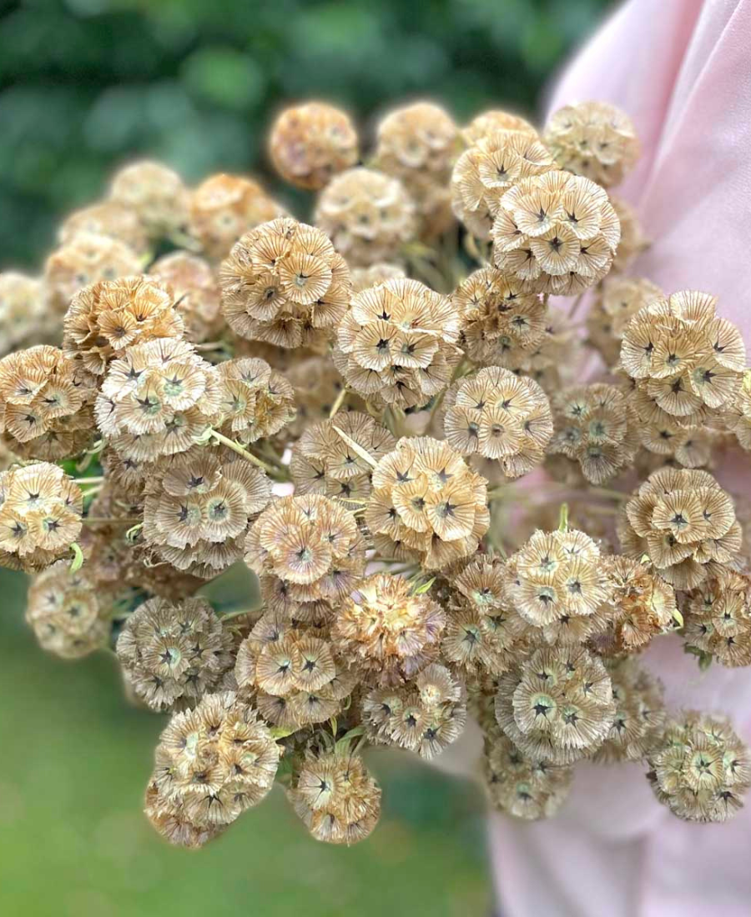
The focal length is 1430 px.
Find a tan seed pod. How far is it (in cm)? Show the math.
Pixel: (284, 285)
Endpoints: (219, 275), (350, 294)
Span in the image = sqrt((350 - 219)^2 + (294 - 275)^2) = 132 px
Real span ≈ 4.5 cm
Depth = focal length * real span / span in the image = 1430 * 4.5 / 132 = 48.8 cm
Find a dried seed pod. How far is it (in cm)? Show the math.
Pixel: (213, 763)
Endpoints: (165, 833), (252, 708)
Span in the image = sqrt((252 - 165)^2 + (833 - 708)^2) = 152 px
Real span ≈ 4.8 cm
Depth = focal length * real span / span in the image = 1430 * 4.8 / 152 = 45.2 cm
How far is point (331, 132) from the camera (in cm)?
62.4
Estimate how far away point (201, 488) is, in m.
0.461
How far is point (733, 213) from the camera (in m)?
0.562
